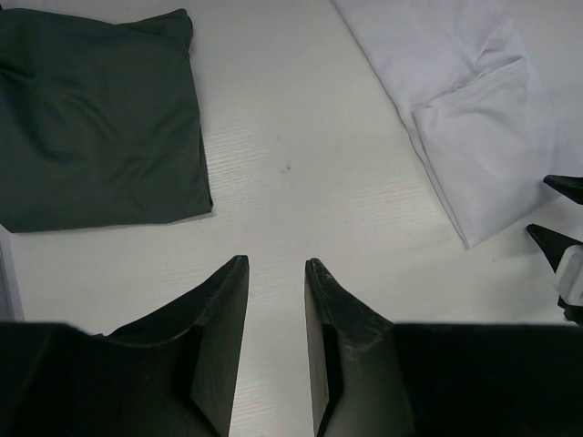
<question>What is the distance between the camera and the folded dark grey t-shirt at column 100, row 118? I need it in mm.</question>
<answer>It's 328 millimeters away.</answer>
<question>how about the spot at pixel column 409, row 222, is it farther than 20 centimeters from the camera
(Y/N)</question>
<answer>Y.</answer>
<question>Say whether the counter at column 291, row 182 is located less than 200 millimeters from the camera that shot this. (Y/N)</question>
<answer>N.</answer>
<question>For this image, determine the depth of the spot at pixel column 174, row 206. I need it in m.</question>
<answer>0.352 meters or so.</answer>
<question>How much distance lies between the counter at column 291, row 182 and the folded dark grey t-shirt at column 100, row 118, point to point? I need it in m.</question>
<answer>About 0.196 meters, straight-line.</answer>
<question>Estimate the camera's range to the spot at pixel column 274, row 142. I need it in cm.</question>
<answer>The spot at pixel column 274, row 142 sits about 38.8 centimeters away.</answer>
